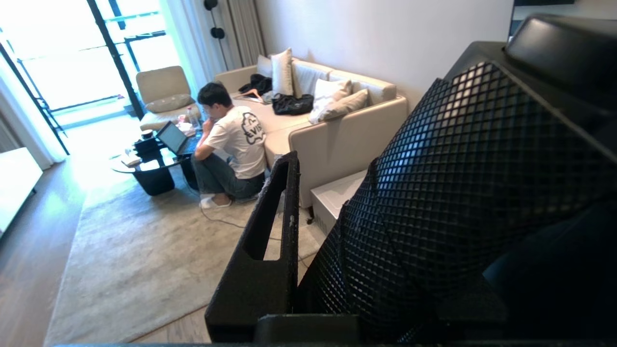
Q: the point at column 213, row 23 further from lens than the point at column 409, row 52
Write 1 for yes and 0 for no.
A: 1
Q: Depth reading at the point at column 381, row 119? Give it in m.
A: 1.96 metres
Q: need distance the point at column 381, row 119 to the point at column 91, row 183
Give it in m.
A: 3.15 metres
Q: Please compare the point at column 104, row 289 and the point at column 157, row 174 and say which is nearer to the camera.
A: The point at column 104, row 289
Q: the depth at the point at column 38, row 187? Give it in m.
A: 3.44 metres
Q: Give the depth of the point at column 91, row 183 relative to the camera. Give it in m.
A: 3.32 metres
